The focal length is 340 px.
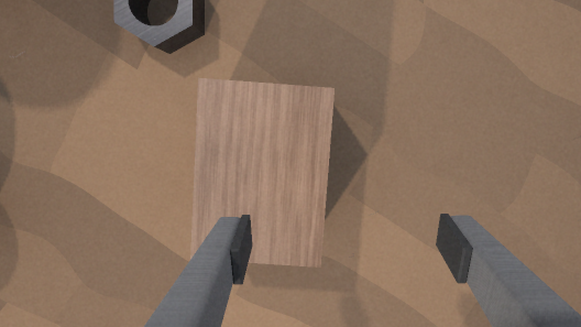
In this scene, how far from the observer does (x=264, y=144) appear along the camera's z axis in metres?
0.15

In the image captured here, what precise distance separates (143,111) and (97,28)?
0.05 metres

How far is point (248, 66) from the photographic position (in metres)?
0.19

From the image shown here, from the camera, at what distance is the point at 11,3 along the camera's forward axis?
194mm

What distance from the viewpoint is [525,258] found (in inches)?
7.77

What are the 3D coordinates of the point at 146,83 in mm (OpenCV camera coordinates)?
(-80, -45, 196)

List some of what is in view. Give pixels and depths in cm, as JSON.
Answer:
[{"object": "block", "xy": [264, 165], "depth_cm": 14.9}]

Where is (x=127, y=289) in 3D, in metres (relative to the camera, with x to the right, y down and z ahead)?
(-0.096, 0.074, 0.212)

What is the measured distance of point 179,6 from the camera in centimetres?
16.9

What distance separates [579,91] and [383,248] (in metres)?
0.14

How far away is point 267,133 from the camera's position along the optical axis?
14.7 centimetres

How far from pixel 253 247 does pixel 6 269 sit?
164 millimetres

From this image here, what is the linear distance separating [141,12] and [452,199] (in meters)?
0.20

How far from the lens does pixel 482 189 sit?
193 millimetres

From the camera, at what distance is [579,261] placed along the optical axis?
196 mm
